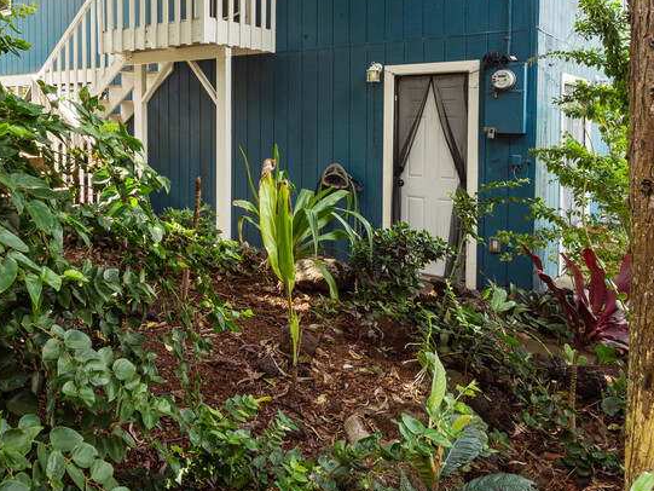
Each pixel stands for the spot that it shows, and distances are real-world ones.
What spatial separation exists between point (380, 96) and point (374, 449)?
15.2ft

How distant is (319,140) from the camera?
5908mm

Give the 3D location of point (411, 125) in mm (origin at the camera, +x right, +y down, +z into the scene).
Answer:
(825, -1244, 5468)

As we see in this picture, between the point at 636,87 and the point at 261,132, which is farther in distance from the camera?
the point at 261,132

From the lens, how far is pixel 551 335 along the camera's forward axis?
3803mm

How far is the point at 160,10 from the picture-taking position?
5781mm

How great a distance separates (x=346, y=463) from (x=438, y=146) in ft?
14.3

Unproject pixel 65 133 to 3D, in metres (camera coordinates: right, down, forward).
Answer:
(-0.51, -0.22, 0.98)

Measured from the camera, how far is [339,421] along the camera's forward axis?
2.16 meters

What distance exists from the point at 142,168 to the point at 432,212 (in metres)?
4.51

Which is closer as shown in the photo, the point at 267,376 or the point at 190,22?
the point at 267,376

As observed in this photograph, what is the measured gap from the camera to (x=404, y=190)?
5.60 meters

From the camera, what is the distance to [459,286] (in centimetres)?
383

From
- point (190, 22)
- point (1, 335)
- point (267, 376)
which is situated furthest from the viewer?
point (190, 22)

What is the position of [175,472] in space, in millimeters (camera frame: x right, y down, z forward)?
(-338, 486, 1218)

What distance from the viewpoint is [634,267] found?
1.63 meters

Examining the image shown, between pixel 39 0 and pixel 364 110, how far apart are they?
6657 mm

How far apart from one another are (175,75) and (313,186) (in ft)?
9.36

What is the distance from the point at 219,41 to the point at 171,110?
2299mm

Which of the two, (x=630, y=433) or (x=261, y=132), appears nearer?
(x=630, y=433)

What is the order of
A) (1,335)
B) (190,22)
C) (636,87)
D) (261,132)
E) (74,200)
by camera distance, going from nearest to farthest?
1. (1,335)
2. (74,200)
3. (636,87)
4. (190,22)
5. (261,132)

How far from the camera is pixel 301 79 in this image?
5920 mm

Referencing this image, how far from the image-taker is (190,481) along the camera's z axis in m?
1.37
